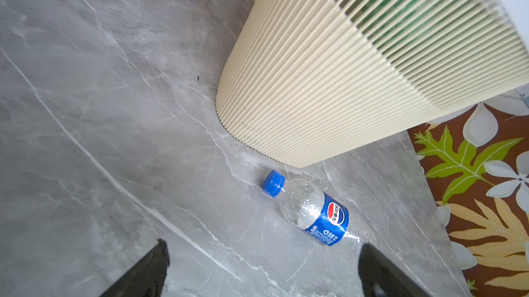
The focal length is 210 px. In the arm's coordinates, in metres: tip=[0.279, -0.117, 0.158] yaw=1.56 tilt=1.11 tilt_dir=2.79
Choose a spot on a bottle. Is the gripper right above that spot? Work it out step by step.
Bottle: at (313, 210)
Spot straight below the gripper: (176, 268)
Error right in the image ≈ 0.140 m
Error up in the image ≈ 0.058 m
Image right, in the arm's axes = (cos(yaw), sin(yaw)) = (cos(1.56), sin(1.56)) = (0.011, 1.000)
Image up, in the arm's axes = (-sin(yaw), cos(yaw)) = (-1.000, 0.011)
Move = error right × image right + error up × image up = 0.140 × (0.011, 1.000) + 0.058 × (-1.000, 0.011) = (-0.056, 0.141) m
Goal = tip + move = (0.279, -0.117) + (-0.056, 0.141) = (0.223, 0.024) m
Length of the move = √((-0.056)² + 0.141²) = 0.152 m
Lined up (within 0.02 m)? 0.152 ≥ 0.02, so no
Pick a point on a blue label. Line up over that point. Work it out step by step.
Blue label: at (329, 220)
Spot straight below the gripper: (176, 268)
Error right in the image ≈ 0.161 m
Error up in the image ≈ 0.048 m
Image right, in the arm's axes = (cos(yaw), sin(yaw)) = (cos(1.56), sin(1.56)) = (0.011, 1.000)
Image up, in the arm's axes = (-sin(yaw), cos(yaw)) = (-1.000, 0.011)
Move = error right × image right + error up × image up = 0.161 × (0.011, 1.000) + 0.048 × (-1.000, 0.011) = (-0.046, 0.162) m
Goal = tip + move = (0.279, -0.117) + (-0.046, 0.162) = (0.233, 0.045) m
Length of the move = √((-0.046)² + 0.162²) = 0.168 m
Lined up to begin with (within 0.02 m)? 0.168 ≥ 0.02, so no
